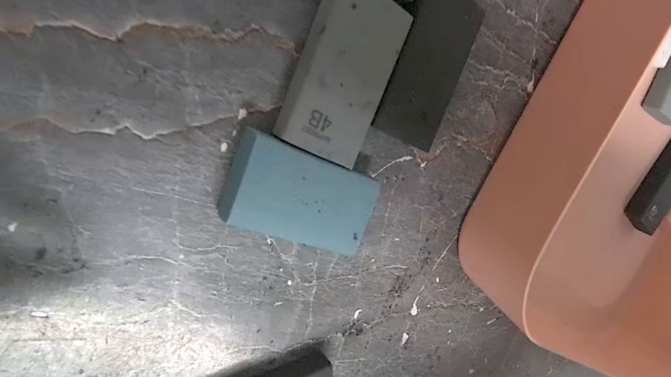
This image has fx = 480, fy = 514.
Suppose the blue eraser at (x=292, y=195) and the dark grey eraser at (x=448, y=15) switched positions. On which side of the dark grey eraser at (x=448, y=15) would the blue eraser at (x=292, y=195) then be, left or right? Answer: Right
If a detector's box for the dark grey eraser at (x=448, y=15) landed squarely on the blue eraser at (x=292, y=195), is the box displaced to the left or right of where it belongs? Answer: Left
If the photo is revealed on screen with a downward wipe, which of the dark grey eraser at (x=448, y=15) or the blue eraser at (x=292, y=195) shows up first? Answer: The dark grey eraser
